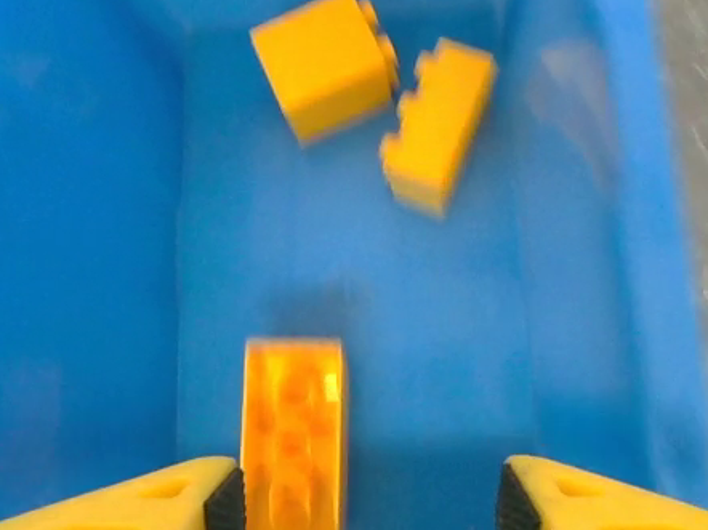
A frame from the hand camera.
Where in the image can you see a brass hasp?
no brass hasp in view
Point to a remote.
no remote visible
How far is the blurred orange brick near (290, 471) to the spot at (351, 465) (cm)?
2.8 centimeters
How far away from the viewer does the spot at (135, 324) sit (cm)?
19.9 centimeters
